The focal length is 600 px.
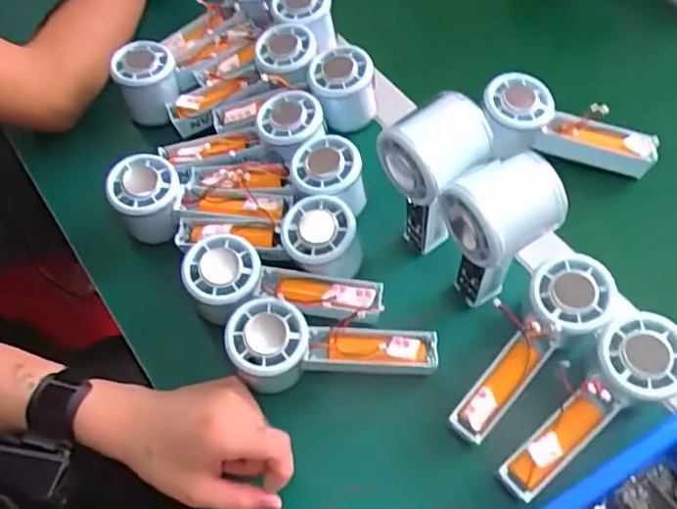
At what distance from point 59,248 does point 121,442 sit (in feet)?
1.21

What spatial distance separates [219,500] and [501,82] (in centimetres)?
39.7

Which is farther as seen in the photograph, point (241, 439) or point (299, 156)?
point (299, 156)

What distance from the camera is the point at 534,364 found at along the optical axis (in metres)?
0.43

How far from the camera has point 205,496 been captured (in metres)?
0.39

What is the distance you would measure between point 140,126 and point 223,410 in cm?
32.8

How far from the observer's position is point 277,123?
1.686 ft

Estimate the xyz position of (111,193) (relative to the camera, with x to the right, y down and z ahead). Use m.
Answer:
(-0.183, -0.049, 0.481)

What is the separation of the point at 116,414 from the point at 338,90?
1.043 ft

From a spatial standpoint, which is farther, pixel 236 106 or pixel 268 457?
pixel 236 106

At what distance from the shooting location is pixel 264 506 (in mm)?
399

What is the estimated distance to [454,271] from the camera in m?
0.50

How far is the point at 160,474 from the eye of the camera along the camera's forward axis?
1.317ft

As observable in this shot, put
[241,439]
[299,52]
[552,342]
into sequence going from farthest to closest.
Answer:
[299,52]
[552,342]
[241,439]

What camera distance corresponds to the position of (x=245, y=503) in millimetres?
397

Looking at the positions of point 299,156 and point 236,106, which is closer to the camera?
point 299,156

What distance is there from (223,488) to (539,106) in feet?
1.27

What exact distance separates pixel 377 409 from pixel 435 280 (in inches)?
4.75

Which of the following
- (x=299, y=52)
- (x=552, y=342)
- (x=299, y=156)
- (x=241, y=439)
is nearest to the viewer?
(x=241, y=439)

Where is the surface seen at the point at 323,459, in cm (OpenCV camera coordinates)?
(-1.1, 15.3, 44.7)

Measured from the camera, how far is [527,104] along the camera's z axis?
51.3cm

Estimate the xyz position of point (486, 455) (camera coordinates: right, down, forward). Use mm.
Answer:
(107, 145, 433)

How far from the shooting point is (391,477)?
44.2cm
